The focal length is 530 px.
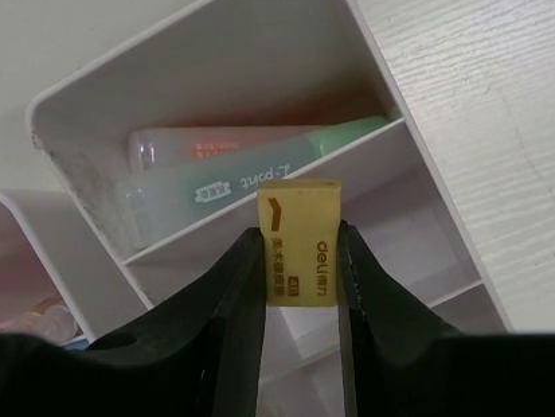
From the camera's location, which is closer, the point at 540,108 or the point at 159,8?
the point at 540,108

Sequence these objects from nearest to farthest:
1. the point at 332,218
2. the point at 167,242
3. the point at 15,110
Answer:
1. the point at 332,218
2. the point at 167,242
3. the point at 15,110

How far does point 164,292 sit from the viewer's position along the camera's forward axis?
6.71 inches

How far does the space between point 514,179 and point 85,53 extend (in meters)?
0.234

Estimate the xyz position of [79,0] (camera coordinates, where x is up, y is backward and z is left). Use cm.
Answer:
(11.6, -29.6, 11.0)

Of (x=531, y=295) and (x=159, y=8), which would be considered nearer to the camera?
(x=531, y=295)

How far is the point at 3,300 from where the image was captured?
261 mm

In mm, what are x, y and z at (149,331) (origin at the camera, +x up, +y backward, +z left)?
(-18, -81, 19)

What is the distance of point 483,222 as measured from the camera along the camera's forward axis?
0.243m

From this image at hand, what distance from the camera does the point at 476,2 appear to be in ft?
0.790

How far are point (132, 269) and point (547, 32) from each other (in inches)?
8.20

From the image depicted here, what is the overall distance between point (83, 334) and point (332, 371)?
13.1 cm

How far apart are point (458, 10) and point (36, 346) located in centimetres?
25.1

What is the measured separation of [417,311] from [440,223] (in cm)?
16.6

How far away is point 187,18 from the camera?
0.139m

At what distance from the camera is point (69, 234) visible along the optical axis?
16.9cm

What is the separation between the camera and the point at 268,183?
139mm

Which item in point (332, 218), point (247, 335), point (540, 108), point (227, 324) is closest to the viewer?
point (227, 324)

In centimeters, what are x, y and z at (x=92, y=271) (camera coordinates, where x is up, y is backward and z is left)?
(-1.9, -17.4, 5.8)

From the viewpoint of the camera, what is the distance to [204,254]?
17.7 cm

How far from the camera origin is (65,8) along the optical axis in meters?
0.299

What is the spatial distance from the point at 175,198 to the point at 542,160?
0.168 metres

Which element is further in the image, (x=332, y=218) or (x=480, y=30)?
(x=480, y=30)
